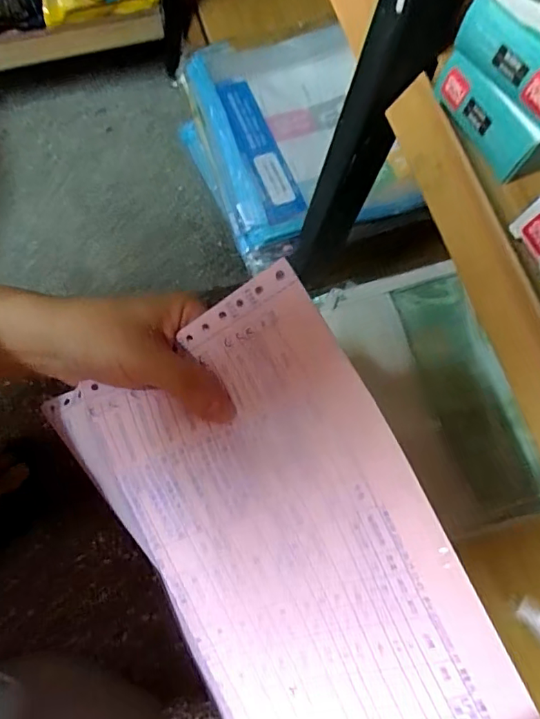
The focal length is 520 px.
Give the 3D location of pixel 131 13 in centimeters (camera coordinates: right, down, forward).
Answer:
(-20.9, -50.9, 75.5)

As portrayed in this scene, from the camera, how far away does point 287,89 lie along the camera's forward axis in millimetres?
628

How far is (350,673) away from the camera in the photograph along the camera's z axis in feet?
0.84

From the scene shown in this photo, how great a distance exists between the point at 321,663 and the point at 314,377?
0.14m

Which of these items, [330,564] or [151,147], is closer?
[330,564]

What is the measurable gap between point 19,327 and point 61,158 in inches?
27.91

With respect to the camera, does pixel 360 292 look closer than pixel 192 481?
No

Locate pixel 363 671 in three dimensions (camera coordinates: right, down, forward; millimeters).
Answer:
(41, 148, 254)

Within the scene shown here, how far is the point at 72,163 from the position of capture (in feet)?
2.79

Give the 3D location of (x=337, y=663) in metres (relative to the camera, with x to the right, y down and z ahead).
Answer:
(0.030, 0.147, 0.258)

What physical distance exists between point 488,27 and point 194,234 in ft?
1.97

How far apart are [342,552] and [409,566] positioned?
0.03 m

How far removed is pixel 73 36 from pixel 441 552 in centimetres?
84.1

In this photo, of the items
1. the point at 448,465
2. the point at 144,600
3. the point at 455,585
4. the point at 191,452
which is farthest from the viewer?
the point at 144,600

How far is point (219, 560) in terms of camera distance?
26.7cm

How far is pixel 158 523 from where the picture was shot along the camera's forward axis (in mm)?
268

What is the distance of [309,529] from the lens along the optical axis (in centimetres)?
25.6

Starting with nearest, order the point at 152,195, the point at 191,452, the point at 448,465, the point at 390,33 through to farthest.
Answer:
1. the point at 191,452
2. the point at 390,33
3. the point at 448,465
4. the point at 152,195

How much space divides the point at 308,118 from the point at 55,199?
47.6cm

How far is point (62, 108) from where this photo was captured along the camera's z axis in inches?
33.49

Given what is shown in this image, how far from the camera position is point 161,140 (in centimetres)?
84.9

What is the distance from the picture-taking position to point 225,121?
59.3 centimetres

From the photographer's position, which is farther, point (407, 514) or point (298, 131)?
point (298, 131)
